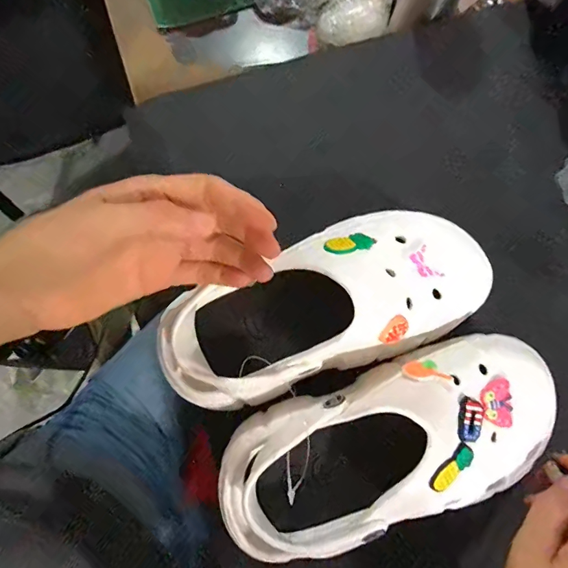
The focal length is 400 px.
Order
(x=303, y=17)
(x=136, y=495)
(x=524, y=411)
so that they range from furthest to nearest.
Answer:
(x=303, y=17) > (x=136, y=495) > (x=524, y=411)

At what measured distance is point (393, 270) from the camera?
27.1cm

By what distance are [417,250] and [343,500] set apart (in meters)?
0.170

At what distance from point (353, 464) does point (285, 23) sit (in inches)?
22.64

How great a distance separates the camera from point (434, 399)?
0.803 feet

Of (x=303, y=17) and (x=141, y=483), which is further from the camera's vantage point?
(x=303, y=17)

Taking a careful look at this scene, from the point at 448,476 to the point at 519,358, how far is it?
9.3 cm

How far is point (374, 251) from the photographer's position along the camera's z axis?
275 millimetres

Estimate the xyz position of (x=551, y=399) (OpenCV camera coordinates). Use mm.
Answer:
(183, 79, 273)

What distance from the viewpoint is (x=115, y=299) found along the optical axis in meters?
0.236

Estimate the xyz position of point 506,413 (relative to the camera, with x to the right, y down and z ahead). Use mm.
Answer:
(143, 83, 257)

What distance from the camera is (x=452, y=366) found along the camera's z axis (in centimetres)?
26.1

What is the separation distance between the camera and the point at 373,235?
0.289m

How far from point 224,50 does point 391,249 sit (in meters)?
0.459

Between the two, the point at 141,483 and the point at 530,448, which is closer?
the point at 530,448

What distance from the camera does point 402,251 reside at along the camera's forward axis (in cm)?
28.0

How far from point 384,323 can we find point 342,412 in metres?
0.063

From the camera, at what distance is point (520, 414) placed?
262 mm

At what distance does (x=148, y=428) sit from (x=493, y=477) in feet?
1.233

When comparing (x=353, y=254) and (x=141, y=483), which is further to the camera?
(x=141, y=483)

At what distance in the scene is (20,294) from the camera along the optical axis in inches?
8.08

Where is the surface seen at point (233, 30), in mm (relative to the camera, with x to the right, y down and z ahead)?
(-71, -360, 567)

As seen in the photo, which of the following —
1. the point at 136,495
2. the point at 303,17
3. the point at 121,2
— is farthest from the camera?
the point at 121,2
